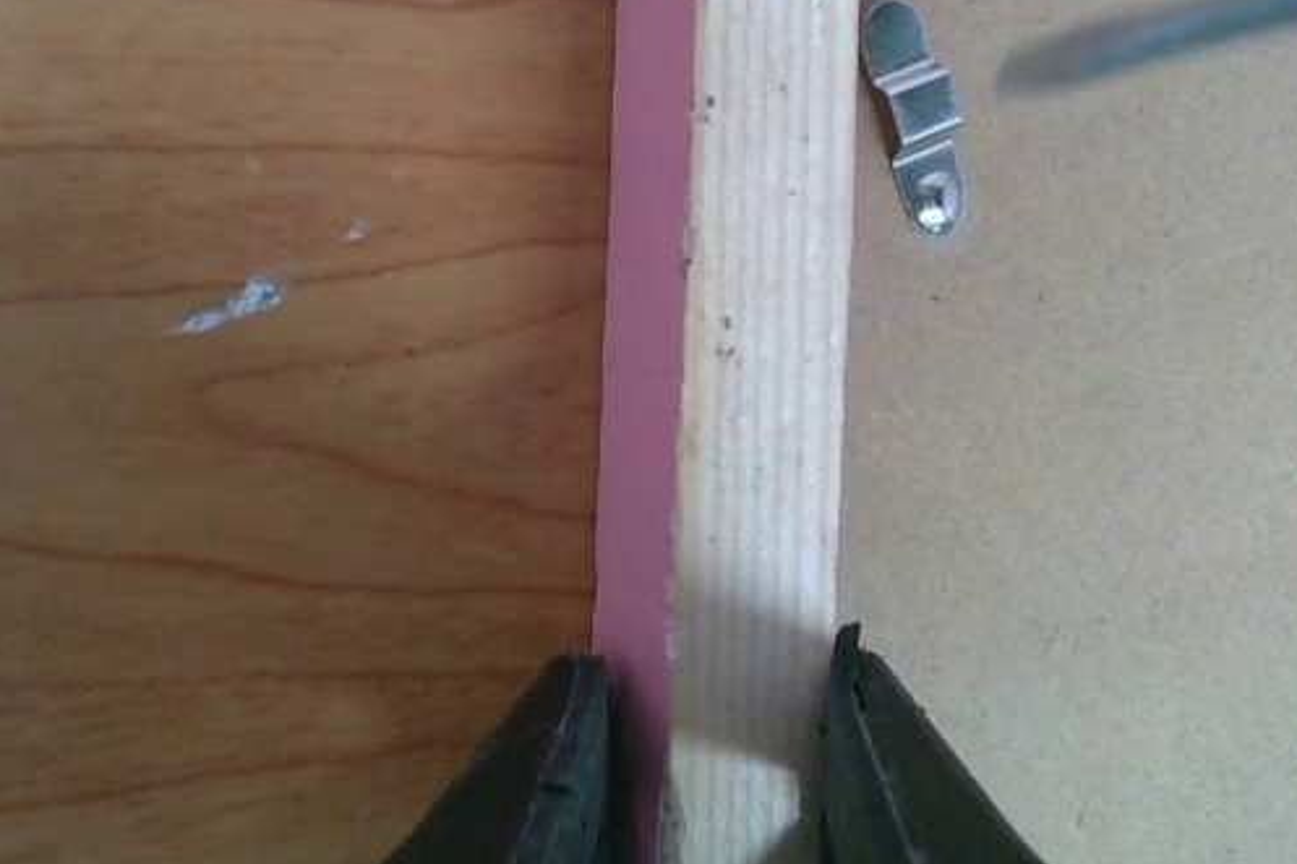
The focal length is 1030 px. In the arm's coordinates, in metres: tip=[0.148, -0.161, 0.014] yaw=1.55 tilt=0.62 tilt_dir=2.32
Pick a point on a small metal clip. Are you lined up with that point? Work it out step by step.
Small metal clip: pixel (917, 113)
Going straight down, the gripper lands at: (710, 719)
Error right in the picture ≈ 0.024 m
Error up in the picture ≈ 0.059 m
Picture right, in the arm's axes = (cos(yaw), sin(yaw)) = (cos(1.55), sin(1.55)) = (0.021, 1.000)
Picture up, in the arm's axes = (-sin(yaw), cos(yaw)) = (-1.000, 0.021)
Move = error right · picture right + error up · picture up = 0.024 · (0.021, 1.000) + 0.059 · (-1.000, 0.021) = (-0.058, 0.025) m
New position = tip + move = (0.148, -0.161) + (-0.058, 0.025) = (0.090, -0.136) m
Length of the move = √((-0.058)² + 0.025²) = 0.063 m
Lined up (within 0.02 m)? 0.063 ≥ 0.02, so no
